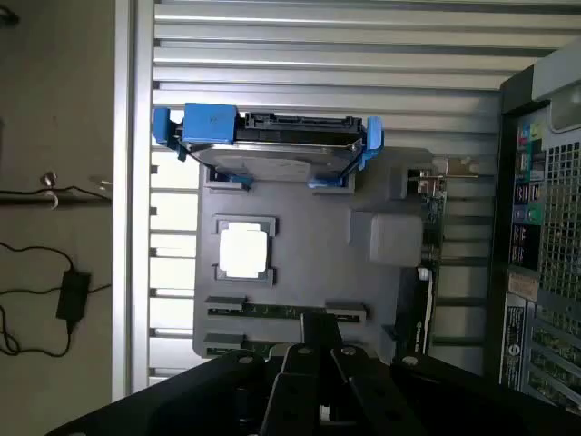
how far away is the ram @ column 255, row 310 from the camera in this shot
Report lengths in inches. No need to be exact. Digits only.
13
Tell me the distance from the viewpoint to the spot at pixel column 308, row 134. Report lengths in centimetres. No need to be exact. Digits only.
19
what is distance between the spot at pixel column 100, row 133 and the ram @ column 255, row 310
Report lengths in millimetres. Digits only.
1087
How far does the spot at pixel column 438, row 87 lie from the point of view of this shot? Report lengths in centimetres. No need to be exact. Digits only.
33
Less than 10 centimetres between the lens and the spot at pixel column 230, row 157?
no
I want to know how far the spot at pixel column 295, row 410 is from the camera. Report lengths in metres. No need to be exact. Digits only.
0.08
